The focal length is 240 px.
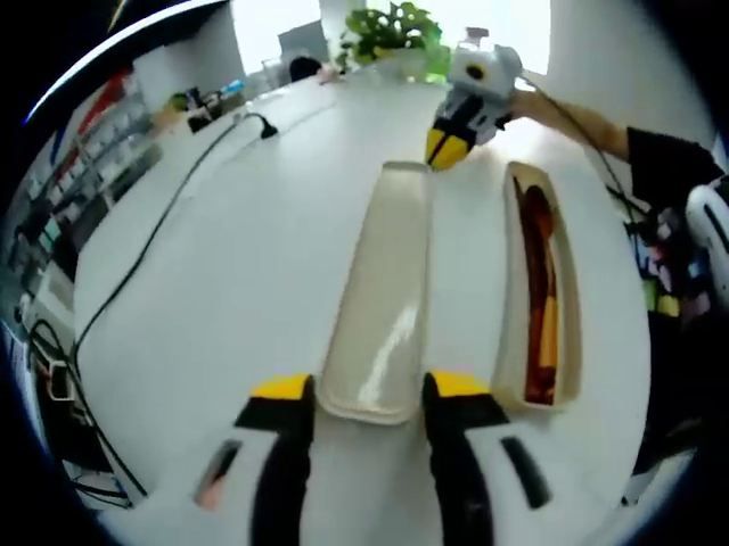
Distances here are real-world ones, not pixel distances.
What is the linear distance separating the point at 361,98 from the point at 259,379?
23.67 inches

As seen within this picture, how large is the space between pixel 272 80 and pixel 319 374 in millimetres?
1733

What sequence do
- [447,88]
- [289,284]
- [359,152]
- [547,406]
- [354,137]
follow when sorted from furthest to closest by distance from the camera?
[447,88] > [354,137] > [359,152] > [289,284] > [547,406]

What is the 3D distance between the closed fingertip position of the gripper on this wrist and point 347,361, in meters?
0.012

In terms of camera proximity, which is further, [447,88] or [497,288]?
[447,88]

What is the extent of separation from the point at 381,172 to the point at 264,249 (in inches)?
5.68

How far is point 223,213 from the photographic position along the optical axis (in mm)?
230

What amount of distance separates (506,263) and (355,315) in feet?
0.387

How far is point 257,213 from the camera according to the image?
219 millimetres

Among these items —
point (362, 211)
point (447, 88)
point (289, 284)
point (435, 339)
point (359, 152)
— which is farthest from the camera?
point (447, 88)

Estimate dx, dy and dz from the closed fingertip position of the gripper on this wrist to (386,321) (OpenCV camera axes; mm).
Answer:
(12, -20, 18)

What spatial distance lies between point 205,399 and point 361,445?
0.108 meters

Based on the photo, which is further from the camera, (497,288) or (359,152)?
(359,152)

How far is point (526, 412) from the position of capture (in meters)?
0.097

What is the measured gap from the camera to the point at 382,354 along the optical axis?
0.426 feet

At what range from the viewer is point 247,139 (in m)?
0.381

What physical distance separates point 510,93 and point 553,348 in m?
0.269

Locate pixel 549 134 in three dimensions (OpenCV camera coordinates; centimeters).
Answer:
(38.1, -29.3, 33.8)

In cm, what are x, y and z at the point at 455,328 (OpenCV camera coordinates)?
(5.1, 3.5, 13.6)

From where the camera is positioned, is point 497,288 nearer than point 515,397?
No

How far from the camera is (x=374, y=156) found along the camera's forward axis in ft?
0.869

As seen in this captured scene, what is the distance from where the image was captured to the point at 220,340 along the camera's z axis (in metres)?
0.141

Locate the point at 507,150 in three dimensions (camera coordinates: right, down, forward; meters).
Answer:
(0.197, -0.175, 0.272)

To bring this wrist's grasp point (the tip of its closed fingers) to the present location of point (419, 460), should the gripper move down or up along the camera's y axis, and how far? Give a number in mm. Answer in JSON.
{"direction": "down", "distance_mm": 48}

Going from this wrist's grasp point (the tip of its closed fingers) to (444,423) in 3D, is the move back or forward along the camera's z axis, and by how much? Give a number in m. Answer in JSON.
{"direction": "back", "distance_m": 0.058}

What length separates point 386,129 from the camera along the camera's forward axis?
0.321m

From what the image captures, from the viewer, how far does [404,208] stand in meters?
0.201
